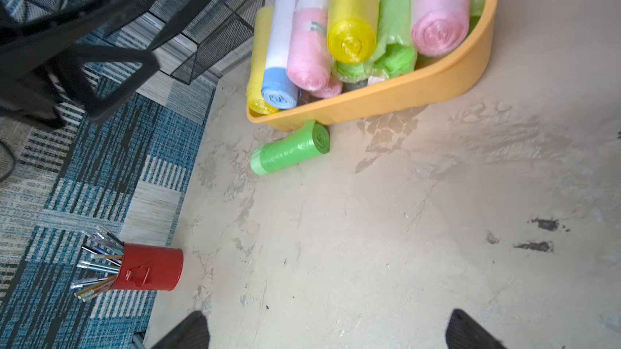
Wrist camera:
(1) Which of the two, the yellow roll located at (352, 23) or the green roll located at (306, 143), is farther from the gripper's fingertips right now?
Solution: green roll
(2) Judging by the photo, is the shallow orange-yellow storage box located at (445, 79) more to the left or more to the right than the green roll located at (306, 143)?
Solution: right
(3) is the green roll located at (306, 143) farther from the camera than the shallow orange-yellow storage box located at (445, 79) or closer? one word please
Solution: farther
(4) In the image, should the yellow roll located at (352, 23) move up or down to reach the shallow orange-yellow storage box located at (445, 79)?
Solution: down
